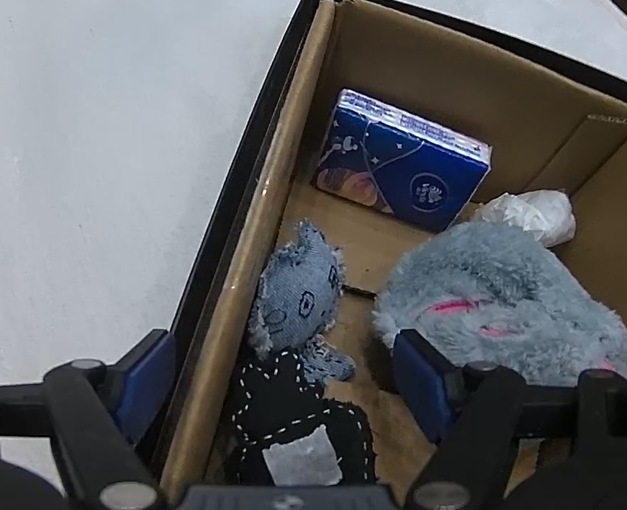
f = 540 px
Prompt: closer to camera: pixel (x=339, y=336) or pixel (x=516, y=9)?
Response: Pixel (x=339, y=336).

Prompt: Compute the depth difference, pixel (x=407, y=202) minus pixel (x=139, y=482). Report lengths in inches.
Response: 6.9 inches.

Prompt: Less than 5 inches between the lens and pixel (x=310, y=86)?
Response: Nope.

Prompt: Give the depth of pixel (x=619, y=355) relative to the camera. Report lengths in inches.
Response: 6.5 inches.

